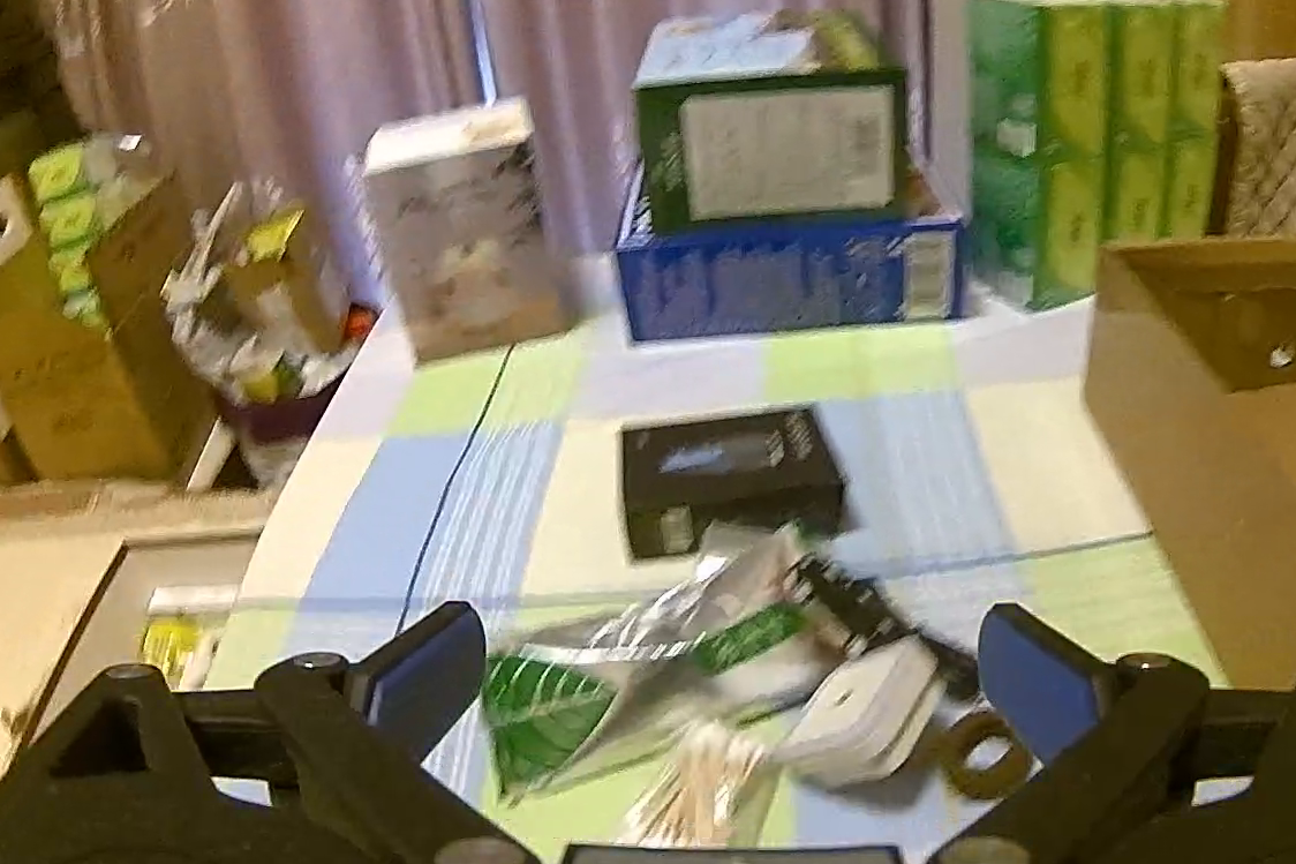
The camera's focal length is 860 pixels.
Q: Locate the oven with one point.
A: This image doesn't seem to have an oven in it.
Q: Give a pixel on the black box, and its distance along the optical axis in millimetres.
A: (731,482), 491 mm
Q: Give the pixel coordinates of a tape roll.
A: (987,753)
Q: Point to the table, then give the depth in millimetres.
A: (987,413), 595 mm
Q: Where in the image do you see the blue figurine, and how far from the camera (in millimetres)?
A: I can't see the blue figurine here.
